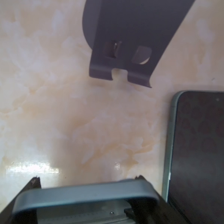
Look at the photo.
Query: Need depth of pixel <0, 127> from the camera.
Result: 4.2 inches
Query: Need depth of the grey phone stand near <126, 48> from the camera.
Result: 4.2 inches
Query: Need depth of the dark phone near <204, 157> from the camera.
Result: 6.0 inches
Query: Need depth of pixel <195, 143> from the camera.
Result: 5.9 inches
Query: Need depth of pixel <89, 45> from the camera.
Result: 4.9 inches
